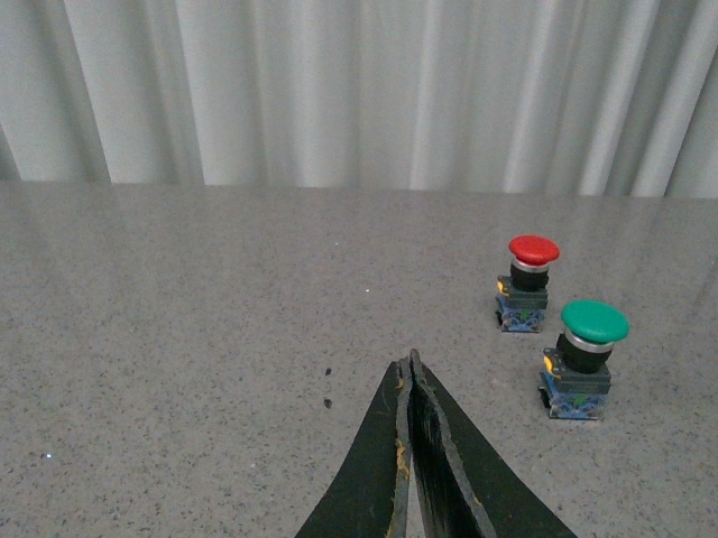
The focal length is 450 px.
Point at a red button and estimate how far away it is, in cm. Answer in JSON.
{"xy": [536, 251], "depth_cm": 34.4}
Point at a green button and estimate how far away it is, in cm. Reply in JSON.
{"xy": [595, 322], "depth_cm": 26.3}
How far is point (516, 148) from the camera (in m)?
0.648
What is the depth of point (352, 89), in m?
0.630
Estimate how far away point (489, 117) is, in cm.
63.9
